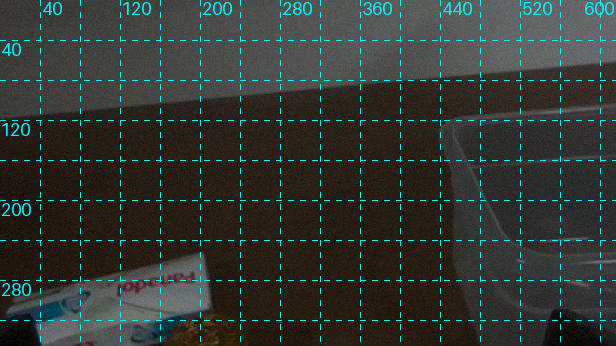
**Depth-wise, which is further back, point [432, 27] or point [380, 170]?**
Point [432, 27].

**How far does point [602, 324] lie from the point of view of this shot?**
220 mm.

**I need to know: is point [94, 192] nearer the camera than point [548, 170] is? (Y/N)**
N.

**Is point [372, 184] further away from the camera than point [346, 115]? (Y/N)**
N.

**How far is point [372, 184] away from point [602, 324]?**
236 mm.

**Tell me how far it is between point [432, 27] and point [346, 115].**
149 mm.

